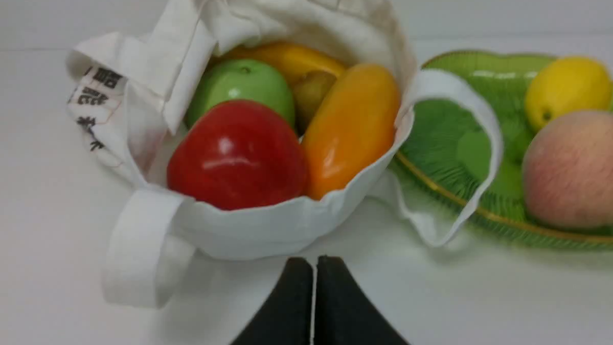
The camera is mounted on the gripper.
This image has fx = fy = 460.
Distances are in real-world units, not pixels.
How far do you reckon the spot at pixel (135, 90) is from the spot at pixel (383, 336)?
10.4 inches or so.
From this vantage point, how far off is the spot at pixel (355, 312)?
I'd say 3.4 inches.
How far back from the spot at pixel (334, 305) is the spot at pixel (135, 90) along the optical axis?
About 8.2 inches.
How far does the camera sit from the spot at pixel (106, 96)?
The spot at pixel (106, 96) sits about 12.2 inches away.
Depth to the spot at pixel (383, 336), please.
3.1 inches or so.
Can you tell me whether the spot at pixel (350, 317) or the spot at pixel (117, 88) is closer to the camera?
The spot at pixel (350, 317) is closest.
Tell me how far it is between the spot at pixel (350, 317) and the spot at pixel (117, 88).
Around 10.8 inches.
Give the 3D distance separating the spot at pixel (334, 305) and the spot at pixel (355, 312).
Roughly 0.2 inches in a straight line.
